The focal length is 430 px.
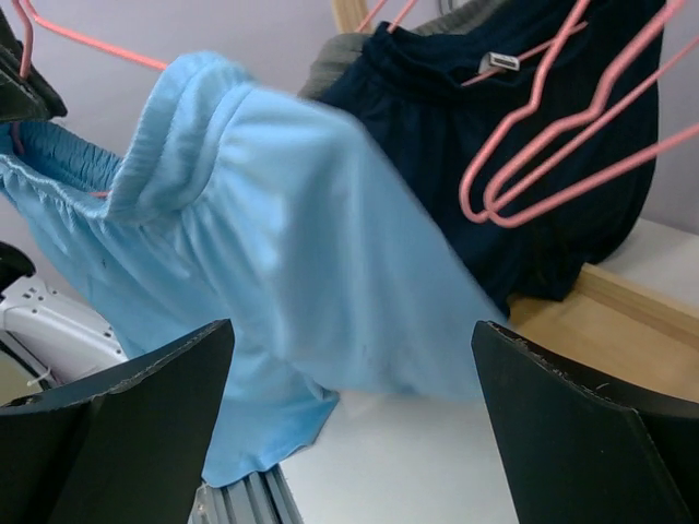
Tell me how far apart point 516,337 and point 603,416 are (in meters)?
0.04

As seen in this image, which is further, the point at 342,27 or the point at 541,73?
the point at 342,27

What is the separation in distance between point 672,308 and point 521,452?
0.52 m

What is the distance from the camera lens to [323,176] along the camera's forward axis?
0.670ft

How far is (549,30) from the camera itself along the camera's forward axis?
1.485 feet

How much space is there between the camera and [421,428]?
1.667 ft

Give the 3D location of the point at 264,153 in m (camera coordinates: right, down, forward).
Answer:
(-0.041, -0.050, 0.203)

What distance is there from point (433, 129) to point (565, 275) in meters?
0.32

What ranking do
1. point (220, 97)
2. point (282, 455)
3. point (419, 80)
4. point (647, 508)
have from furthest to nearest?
point (282, 455)
point (419, 80)
point (220, 97)
point (647, 508)

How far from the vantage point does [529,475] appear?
10.6 cm

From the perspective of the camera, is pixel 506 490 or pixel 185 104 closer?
pixel 185 104

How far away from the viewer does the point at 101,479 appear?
0.248 feet

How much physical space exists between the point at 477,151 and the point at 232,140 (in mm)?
332

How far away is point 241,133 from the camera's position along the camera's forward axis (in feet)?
0.68

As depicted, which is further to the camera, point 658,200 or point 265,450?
point 658,200

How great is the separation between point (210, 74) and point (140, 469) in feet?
0.58

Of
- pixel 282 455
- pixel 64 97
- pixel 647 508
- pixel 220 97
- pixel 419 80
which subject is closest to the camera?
pixel 647 508

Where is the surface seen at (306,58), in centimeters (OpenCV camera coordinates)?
(-8.4, -37.1, 78.9)

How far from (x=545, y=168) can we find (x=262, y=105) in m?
0.41

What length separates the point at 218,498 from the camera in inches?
19.79

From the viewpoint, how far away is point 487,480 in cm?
43.9

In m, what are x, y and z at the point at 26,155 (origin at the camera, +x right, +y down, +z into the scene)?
(-0.253, -0.079, 0.327)

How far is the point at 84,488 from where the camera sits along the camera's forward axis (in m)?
0.07
